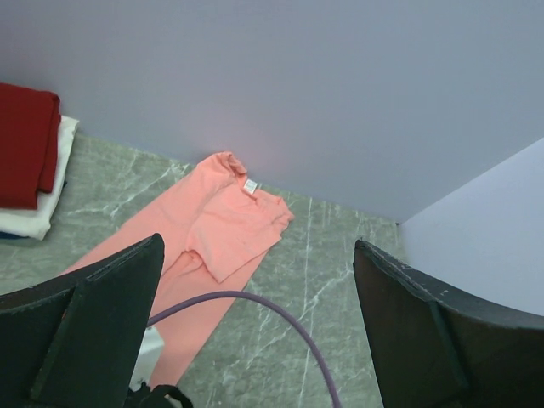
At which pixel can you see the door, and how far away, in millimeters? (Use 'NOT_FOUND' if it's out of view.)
NOT_FOUND

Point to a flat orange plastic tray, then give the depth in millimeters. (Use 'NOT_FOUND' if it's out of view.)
NOT_FOUND

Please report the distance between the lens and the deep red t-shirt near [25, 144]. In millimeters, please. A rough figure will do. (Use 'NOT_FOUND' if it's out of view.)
About 466 mm

